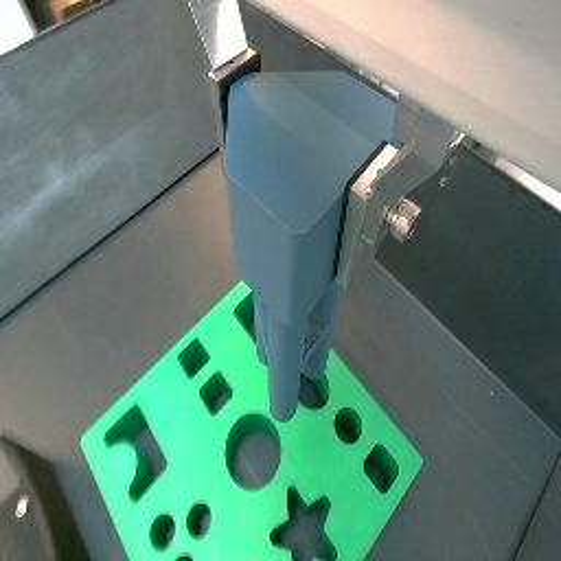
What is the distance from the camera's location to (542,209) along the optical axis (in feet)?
0.939

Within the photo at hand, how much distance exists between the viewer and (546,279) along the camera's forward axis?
30.6cm

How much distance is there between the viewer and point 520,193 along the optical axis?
29.3 centimetres

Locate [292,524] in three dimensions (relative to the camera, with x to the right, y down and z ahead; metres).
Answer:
(0.017, 0.175, 0.323)

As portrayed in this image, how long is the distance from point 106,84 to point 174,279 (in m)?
0.232

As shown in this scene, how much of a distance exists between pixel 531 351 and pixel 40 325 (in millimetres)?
567

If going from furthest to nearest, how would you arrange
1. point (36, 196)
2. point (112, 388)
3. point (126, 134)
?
point (126, 134), point (36, 196), point (112, 388)

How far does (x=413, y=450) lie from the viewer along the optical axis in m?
0.312

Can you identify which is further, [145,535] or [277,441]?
[277,441]

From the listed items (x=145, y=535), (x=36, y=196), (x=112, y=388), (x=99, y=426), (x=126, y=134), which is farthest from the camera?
(x=126, y=134)

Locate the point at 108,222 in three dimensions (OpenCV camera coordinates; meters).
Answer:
(-0.237, -0.062, 0.486)

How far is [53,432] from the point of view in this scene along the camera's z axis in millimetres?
375

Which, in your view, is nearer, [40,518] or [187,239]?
[40,518]

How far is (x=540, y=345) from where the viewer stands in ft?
1.100

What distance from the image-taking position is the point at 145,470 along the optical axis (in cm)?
33.3

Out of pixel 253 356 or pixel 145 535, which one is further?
pixel 253 356

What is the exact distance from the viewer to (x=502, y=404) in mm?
375

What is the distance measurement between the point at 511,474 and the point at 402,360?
133 millimetres

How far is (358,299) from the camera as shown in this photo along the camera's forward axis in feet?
1.443

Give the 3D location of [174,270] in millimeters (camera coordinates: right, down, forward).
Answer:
(-135, -10, 461)

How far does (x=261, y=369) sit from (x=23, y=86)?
40.1 centimetres

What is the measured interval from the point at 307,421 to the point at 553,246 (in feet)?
0.801

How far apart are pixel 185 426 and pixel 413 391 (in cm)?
25.0
